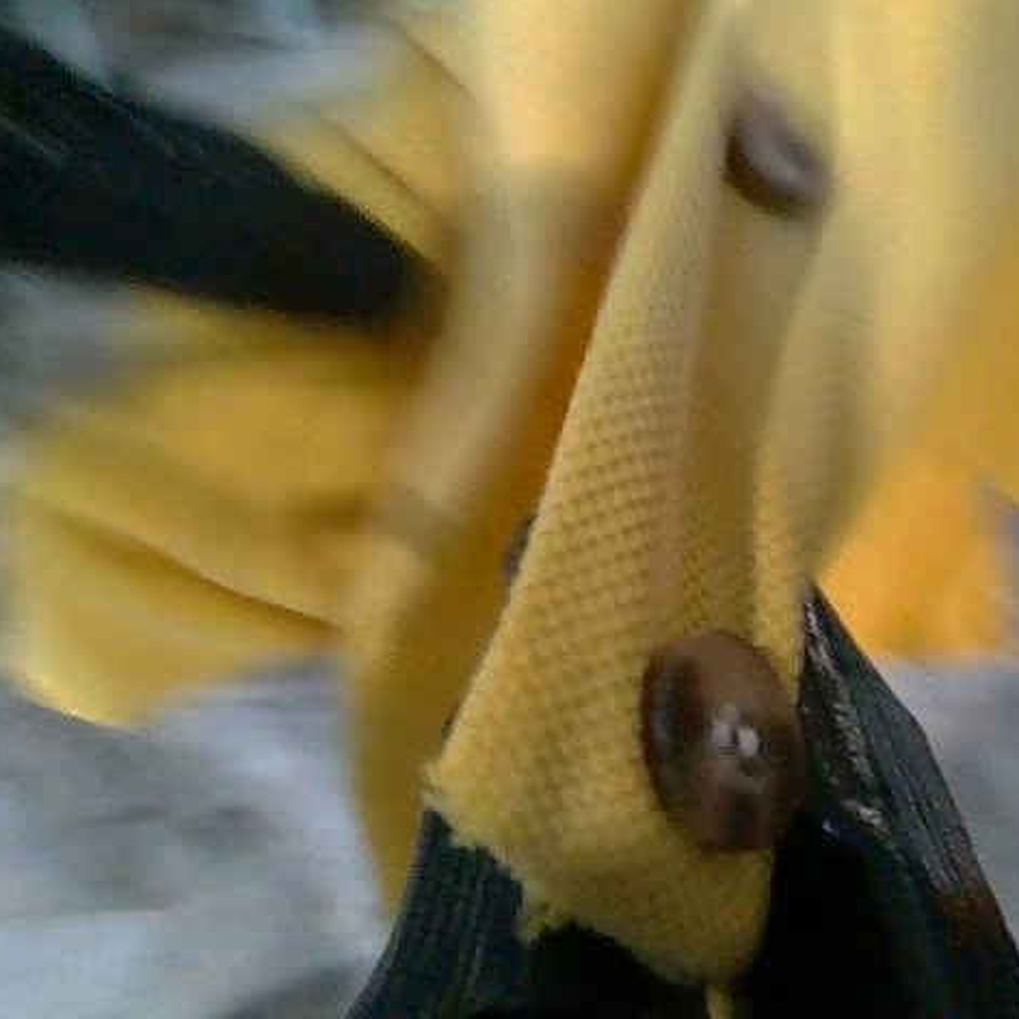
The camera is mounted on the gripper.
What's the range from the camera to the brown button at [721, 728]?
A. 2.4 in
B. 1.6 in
A.
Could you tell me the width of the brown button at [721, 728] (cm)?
1.1 cm
